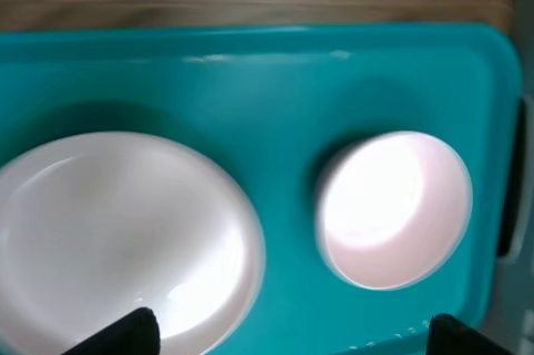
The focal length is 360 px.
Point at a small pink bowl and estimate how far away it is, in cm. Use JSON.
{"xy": [393, 210], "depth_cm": 30.8}
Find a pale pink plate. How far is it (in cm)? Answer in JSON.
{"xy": [105, 249], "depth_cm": 24.7}
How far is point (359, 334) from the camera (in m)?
0.35
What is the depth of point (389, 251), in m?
0.31
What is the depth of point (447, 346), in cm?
8.4
